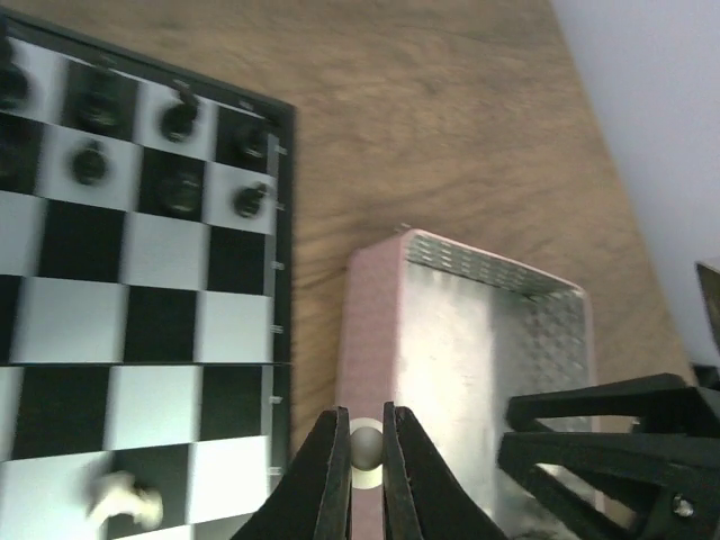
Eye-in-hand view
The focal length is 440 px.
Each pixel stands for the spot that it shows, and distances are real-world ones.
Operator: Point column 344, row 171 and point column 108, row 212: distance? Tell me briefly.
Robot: Somewhere around 5.4 inches.
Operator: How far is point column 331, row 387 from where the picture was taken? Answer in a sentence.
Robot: Point column 331, row 387 sits about 9.5 inches away.
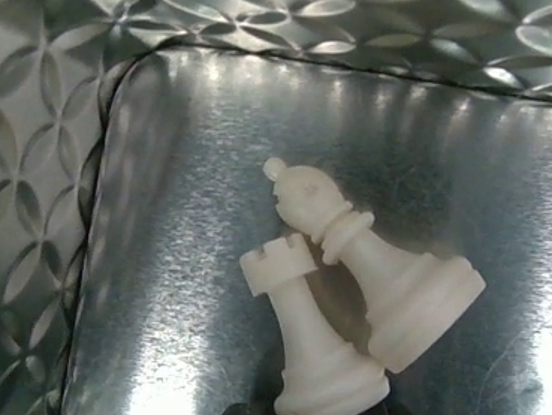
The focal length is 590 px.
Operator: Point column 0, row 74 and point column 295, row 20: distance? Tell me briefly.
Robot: Somewhere around 1.4 inches.
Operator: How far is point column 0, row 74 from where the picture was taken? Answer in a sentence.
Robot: Point column 0, row 74 sits about 2.7 inches away.
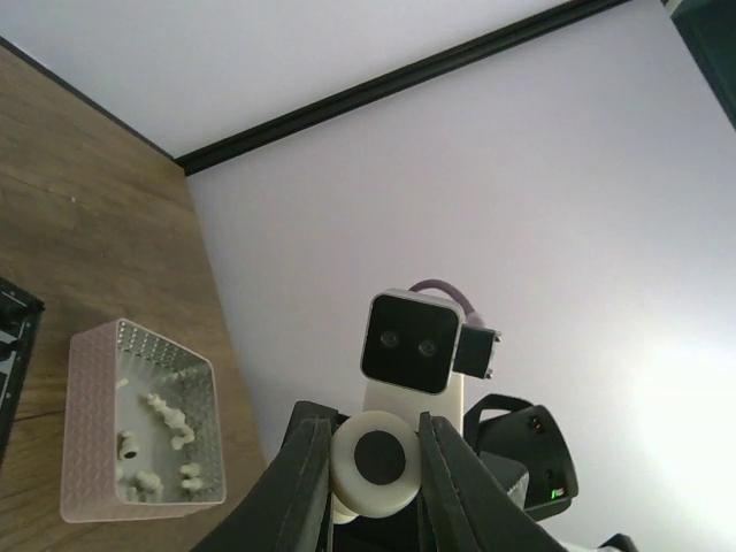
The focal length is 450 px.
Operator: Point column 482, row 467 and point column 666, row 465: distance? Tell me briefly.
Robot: Somewhere around 32.4 inches.
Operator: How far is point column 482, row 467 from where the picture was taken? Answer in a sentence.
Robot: Point column 482, row 467 sits about 2.7 inches away.
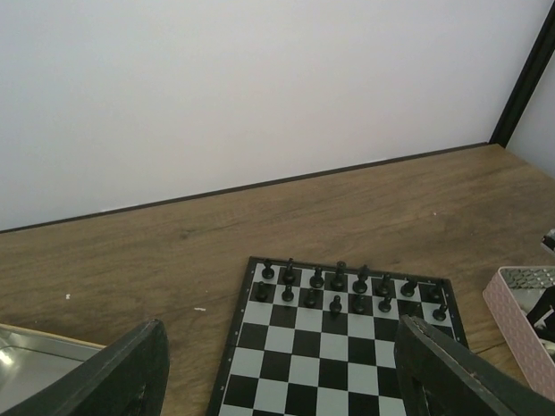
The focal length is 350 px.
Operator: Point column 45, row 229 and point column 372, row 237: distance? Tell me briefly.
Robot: Somewhere around 21.0 inches.
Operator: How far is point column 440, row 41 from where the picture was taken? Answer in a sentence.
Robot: Point column 440, row 41 sits about 25.3 inches away.
